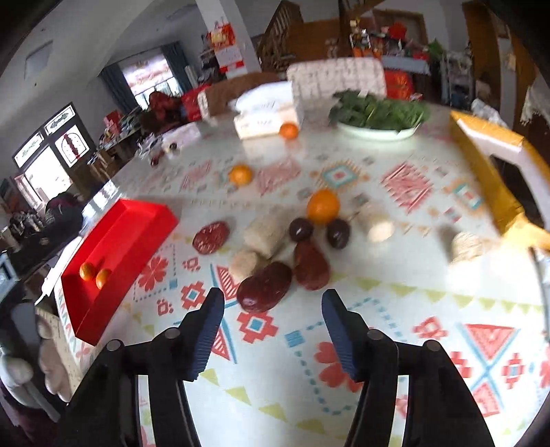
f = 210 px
Before I pick it up, is the orange at pixel (x=323, y=205) wider than 1 cm?
(1) No (2) Yes
(2) Yes
How far from the camera would you say the tissue box at pixel (x=262, y=123) is?
(1) 19 cm (2) 40 cm (3) 84 cm
(2) 40 cm
What's the camera depth reading for the orange at pixel (x=323, y=205)?
(1) 19 cm (2) 12 cm
(1) 19 cm
